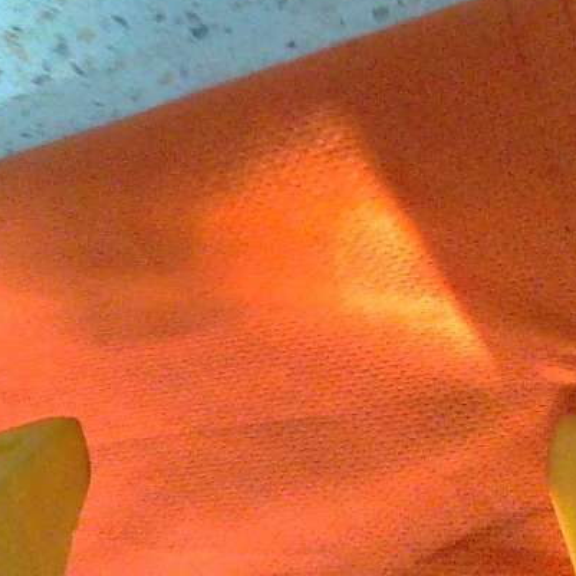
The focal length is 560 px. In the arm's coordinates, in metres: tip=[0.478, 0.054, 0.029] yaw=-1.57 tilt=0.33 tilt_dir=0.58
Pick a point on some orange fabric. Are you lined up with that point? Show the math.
Orange fabric: pixel (279, 288)
Where the gripper would land: (328, 409)
Error right in the image ≈ -0.008 m
Error up in the image ≈ 0.024 m
Image right, in the arm's axes = (cos(yaw), sin(yaw)) = (cos(-1.57), sin(-1.57)) = (0.001, -1.000)
Image up, in the arm's axes = (-sin(yaw), cos(yaw)) = (1.000, 0.001)
Move = error right × image right + error up × image up = -0.008 × (0.001, -1.000) + 0.024 × (1.000, 0.001) = (0.024, 0.008) m
Target = tip + move = (0.478, 0.054) + (0.024, 0.008) = (0.502, 0.062) m
Length of the move = √(0.024² + 0.008²) = 0.025 m
Lined up (within 0.02 m)? 0.025 ≥ 0.02, so no
